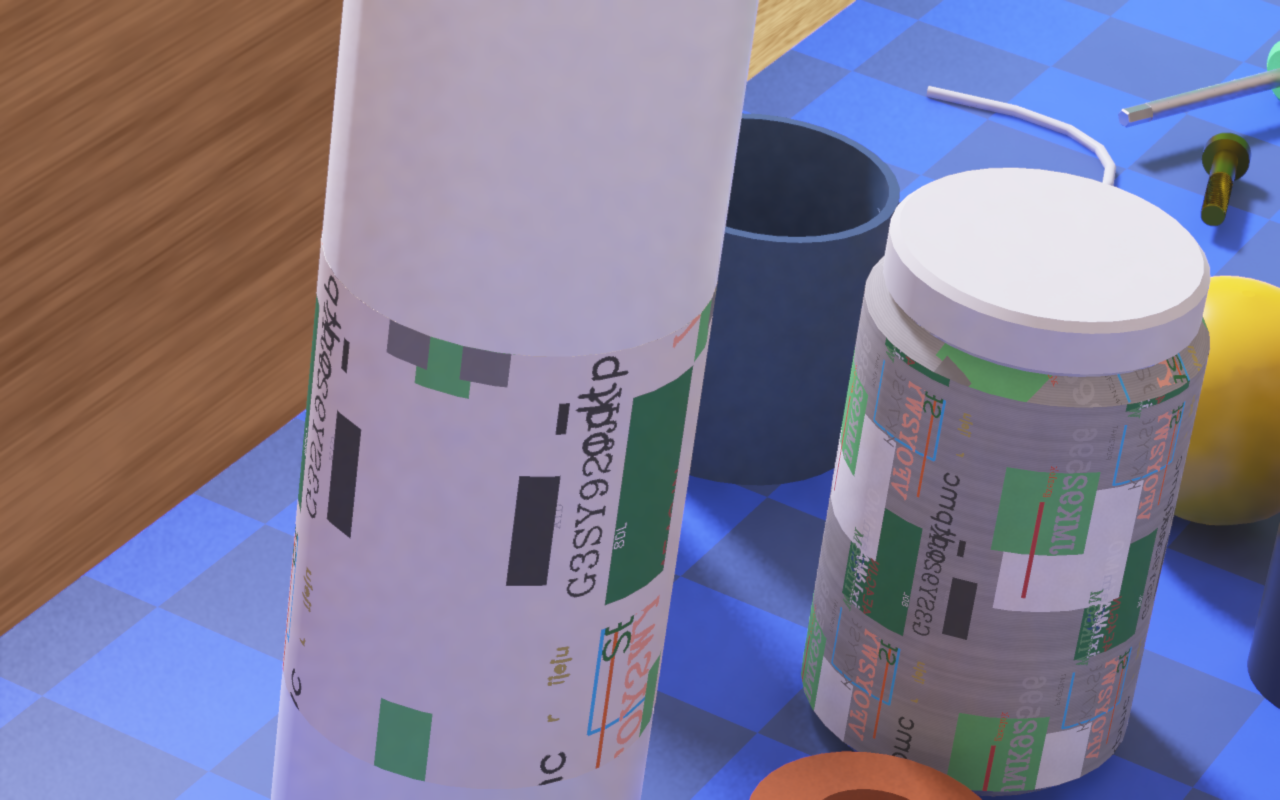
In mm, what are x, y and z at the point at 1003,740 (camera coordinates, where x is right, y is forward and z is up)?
(89, 1037, -83)

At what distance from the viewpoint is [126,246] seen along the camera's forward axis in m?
1.622

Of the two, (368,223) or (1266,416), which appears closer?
(368,223)

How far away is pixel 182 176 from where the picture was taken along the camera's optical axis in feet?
5.386

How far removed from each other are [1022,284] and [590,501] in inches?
5.05

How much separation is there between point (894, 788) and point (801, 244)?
0.171 metres

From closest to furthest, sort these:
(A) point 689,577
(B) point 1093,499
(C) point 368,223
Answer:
(C) point 368,223 → (B) point 1093,499 → (A) point 689,577

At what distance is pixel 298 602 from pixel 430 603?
0.151 feet

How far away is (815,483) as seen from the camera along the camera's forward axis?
1.167 m

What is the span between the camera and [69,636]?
1.065m

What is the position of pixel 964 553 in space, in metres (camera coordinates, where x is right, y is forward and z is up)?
(0.077, 1.011, -0.036)

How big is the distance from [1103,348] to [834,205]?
0.213 meters

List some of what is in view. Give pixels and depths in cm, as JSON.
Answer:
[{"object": "jar", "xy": [1007, 477], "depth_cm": 99.7}]

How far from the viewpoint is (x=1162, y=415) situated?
3.284ft

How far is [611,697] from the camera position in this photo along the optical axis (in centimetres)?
96.7

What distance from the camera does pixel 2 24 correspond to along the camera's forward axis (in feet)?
4.884

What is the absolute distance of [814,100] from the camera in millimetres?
1364

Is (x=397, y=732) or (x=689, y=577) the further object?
(x=689, y=577)
